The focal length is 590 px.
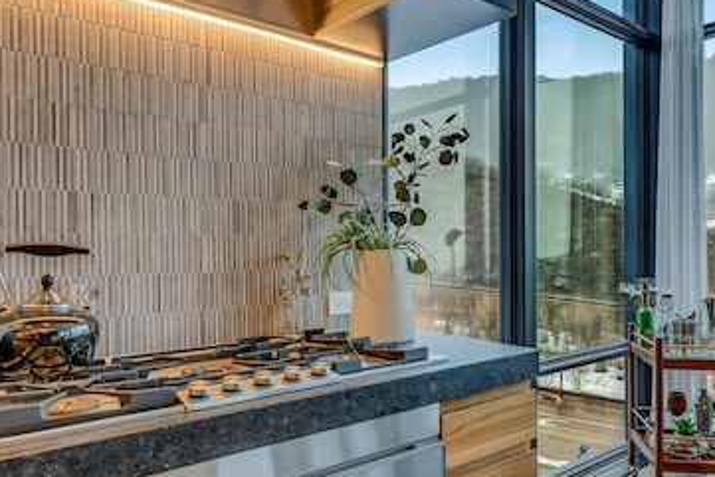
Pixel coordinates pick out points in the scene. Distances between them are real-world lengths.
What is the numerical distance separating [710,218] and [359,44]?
2.59 metres

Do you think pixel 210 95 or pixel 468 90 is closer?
pixel 210 95

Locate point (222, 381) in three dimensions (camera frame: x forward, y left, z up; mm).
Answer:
(1203, 267, -288)

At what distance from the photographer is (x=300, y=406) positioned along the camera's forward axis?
3.60 ft

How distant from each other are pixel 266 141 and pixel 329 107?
0.28m

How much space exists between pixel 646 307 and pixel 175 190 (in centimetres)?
253

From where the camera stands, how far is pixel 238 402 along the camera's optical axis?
1077 millimetres

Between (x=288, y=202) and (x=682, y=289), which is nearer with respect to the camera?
(x=288, y=202)

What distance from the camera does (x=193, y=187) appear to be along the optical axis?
5.64ft

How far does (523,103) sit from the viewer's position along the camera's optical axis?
271cm

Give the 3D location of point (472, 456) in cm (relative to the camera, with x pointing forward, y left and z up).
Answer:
(139, -28, -53)

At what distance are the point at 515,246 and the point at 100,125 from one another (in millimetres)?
1794

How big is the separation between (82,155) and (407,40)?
1.06 metres

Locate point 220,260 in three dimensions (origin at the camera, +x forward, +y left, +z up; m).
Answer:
(1.76, 0.39, -0.07)

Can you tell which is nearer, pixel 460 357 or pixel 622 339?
pixel 460 357

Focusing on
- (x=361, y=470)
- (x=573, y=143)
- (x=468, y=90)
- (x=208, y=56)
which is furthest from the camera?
(x=573, y=143)

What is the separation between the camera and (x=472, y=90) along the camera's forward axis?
266cm

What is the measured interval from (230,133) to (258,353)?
0.68 meters

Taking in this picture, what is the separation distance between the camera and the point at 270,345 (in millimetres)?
1624

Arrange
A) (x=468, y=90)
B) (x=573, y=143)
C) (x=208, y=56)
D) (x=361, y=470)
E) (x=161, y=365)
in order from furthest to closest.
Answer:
(x=573, y=143) > (x=468, y=90) > (x=208, y=56) > (x=161, y=365) > (x=361, y=470)

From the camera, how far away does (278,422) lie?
107cm

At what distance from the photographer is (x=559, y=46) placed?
302cm

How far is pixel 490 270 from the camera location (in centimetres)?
267
